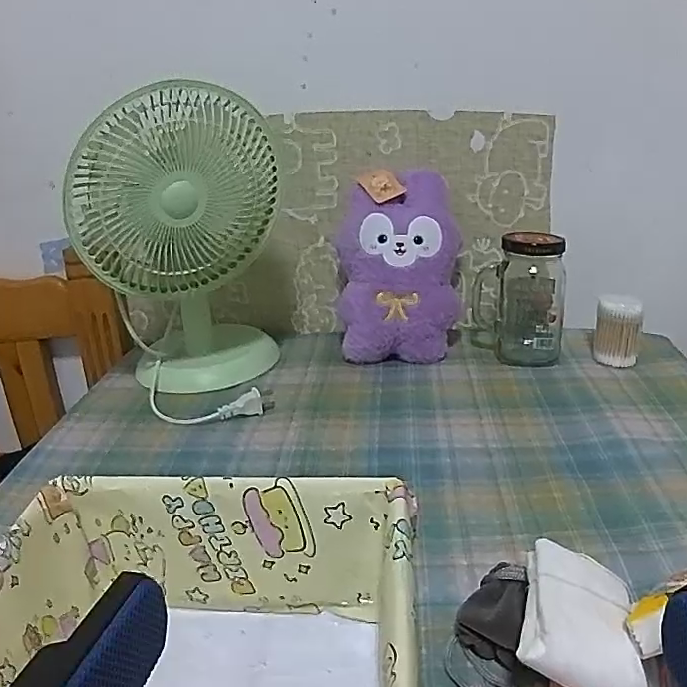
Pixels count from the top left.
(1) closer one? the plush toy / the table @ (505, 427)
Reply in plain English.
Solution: Of the plush toy and the table, the one in front from the camera's view is the table.
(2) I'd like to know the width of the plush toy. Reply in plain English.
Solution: To fit around the plush toy, the fingers should spread 5.2 in.
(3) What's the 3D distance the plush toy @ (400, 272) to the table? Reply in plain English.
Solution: Going straight from the plush toy to the table covers 8.5 in.
